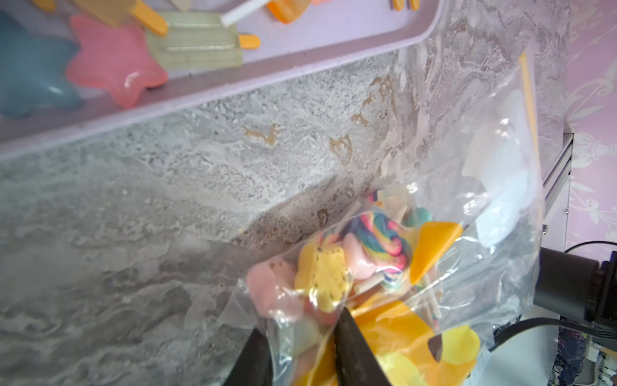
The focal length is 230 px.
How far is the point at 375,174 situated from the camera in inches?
5.25

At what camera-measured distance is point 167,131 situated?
2.87 inches

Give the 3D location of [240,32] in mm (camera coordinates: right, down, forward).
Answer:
(-24, -53, 78)

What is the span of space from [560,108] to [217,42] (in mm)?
497

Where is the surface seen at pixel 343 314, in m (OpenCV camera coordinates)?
(0.013, 0.043, 0.087)

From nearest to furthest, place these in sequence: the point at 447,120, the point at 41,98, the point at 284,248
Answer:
the point at 41,98 → the point at 284,248 → the point at 447,120

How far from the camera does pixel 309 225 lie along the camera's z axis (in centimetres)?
11.1

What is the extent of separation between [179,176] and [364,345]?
0.08 meters

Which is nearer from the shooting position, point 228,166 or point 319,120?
point 228,166

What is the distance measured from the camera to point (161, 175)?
0.243 ft

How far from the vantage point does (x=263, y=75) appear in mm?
75

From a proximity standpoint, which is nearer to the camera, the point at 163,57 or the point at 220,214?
the point at 163,57

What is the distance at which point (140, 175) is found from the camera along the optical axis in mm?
71

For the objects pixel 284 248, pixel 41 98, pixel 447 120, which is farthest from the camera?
pixel 447 120

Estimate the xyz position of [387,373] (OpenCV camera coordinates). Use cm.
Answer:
(3.0, 6.4, 8.7)

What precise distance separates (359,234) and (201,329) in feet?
0.23

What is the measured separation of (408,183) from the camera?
5.97 inches

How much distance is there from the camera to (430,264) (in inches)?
3.72

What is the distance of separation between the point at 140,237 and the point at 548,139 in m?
0.48

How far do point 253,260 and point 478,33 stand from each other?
9.21 inches

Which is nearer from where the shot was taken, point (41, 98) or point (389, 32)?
point (41, 98)

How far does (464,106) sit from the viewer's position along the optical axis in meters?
0.18

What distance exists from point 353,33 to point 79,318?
146mm
